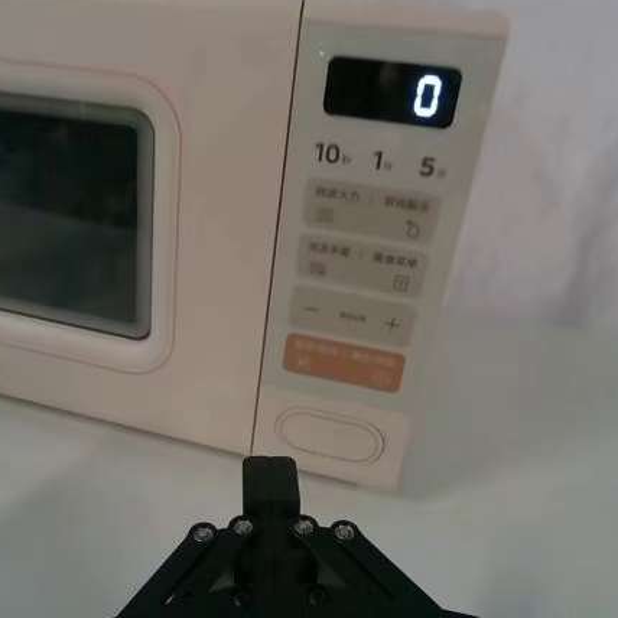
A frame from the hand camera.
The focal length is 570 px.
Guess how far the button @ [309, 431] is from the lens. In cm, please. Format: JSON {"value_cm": 30.4}
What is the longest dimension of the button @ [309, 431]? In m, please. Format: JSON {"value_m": 0.057}
